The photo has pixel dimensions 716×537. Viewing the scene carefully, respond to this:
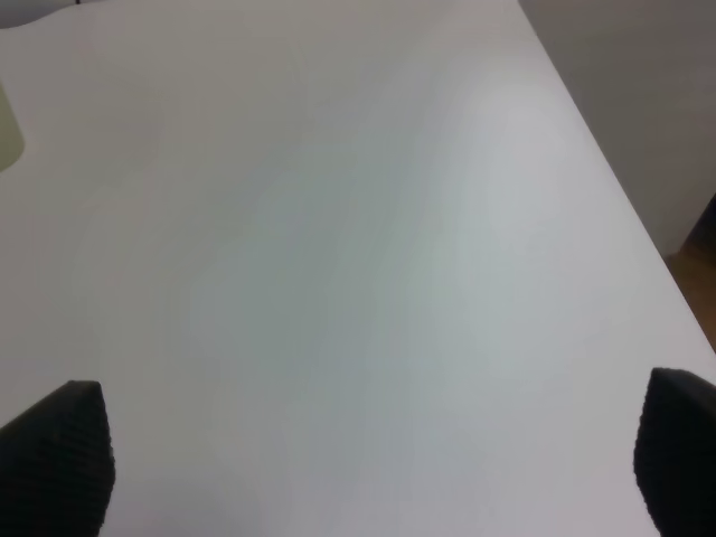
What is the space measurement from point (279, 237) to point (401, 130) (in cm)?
13.4

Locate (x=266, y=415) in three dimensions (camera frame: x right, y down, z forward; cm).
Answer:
(-4.6, 7.4, 35.2)

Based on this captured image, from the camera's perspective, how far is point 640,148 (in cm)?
96.0

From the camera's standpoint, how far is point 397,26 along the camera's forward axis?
1.912ft

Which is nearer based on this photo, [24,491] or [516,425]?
[24,491]

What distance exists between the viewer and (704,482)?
4.07 inches

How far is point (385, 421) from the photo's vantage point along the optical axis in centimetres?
34.9

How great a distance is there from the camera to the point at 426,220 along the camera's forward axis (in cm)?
43.9

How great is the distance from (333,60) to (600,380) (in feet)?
1.091

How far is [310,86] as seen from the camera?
0.530 meters

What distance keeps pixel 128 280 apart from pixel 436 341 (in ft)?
0.620

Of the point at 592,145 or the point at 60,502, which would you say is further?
the point at 592,145

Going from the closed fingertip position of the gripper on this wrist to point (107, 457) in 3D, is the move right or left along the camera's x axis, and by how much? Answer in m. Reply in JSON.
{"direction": "left", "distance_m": 0.048}

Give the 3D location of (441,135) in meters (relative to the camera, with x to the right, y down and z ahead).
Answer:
(0.063, -0.100, 0.492)

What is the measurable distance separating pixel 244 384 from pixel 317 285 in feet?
0.251

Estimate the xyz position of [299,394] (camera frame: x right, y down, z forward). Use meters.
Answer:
(-0.030, 0.065, 0.360)

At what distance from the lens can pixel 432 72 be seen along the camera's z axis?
0.542 m

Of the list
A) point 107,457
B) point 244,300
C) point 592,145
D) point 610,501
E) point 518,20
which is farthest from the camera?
point 518,20

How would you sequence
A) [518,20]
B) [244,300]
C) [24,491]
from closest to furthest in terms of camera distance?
[24,491]
[244,300]
[518,20]

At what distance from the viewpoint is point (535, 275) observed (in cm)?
40.9

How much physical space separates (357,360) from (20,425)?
280 mm

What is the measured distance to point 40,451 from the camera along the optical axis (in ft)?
0.309

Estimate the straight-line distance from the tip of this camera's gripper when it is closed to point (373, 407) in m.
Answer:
0.238

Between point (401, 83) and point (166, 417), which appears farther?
point (401, 83)

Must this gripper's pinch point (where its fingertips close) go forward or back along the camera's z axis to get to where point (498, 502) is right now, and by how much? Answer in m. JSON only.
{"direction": "forward", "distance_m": 0.203}

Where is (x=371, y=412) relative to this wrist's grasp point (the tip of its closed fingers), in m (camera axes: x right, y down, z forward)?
(0.004, 0.042, 0.233)

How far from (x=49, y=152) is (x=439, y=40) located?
0.319 meters
